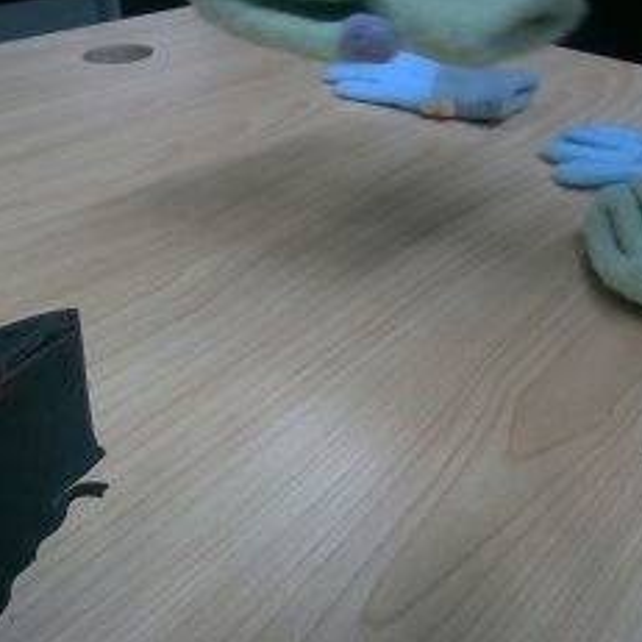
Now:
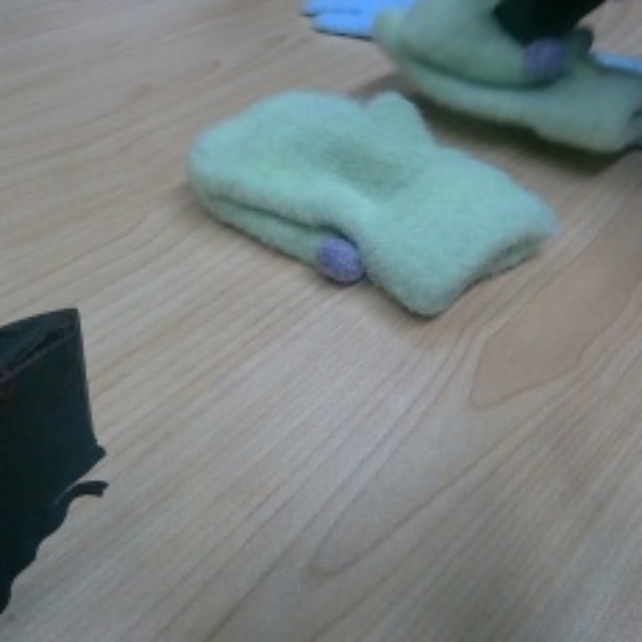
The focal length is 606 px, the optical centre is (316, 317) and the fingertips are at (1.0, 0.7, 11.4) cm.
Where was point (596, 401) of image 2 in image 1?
[629, 455]
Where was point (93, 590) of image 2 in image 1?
[149, 633]
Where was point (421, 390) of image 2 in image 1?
[460, 441]
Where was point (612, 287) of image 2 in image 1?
[636, 345]
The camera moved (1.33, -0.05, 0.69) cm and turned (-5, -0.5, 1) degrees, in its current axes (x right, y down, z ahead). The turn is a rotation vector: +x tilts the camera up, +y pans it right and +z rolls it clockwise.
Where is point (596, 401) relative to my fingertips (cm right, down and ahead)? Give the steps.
Match in image 1: (629, 455)
Lens distortion: small
Corrected for the turn = (629, 455) rotated by (5, 0.5, -1) degrees = (633, 395)
Parallax in x = 633 - 596 = 37 px
Pixels from centre = 633 - 316 = 317 px
Depth = (focal length * move right - pixels from centre * move ahead) / parallax = (606 * 1.33 - 317 * 0.69) / 37 = (805.98 - 218.73) / 37 = 587.25 / 37 = 15.9 cm
Right of the camera = (x - centre x) * depth / focal length = (596 - 316) * 15.9 / 606 = 7.3 cm
Down from the camera = (y - centre y) * depth / focal length = (401 - 317) * 15.9 / 606 = 2.2 cm
Offset = (right, down, depth) - fingertips = (7.3, 2.2, 15.9) - (1.0, 0.7, 11.4) = (6.3, 1.5, 4.5) cm
Would the fingertips close on that exact spot? no
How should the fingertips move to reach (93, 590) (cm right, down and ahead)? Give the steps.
Match in image 1: (149, 633)
Lens distortion: small
Corrected for the turn = (149, 633) rotated by (5, 0.5, -1) degrees = (166, 571)
Parallax in x = 166 - 93 = 73 px
Pixels from centre = 166 - 316 = -150 px
Depth = (focal length * move right - pixels from centre * move ahead) / parallax = (606 * 1.33 - (-150) * 0.69) / 73 = (805.98 - (-103.5)) / 73 = 909.48 / 73 = 12.5 cm
Right of the camera = (x - centre x) * depth / focal length = (93 - 316) * 12.5 / 606 = -4.6 cm
Down from the camera = (y - centre y) * depth / focal length = (590 - 317) * 12.5 / 606 = 5.6 cm
Offset = (right, down, depth) - fingertips = (-4.6, 5.6, 12.5) - (1.0, 0.7, 11.4) = (-5.6, 4.9, 1.1) cm
Would the fingertips close on that exact spot? no
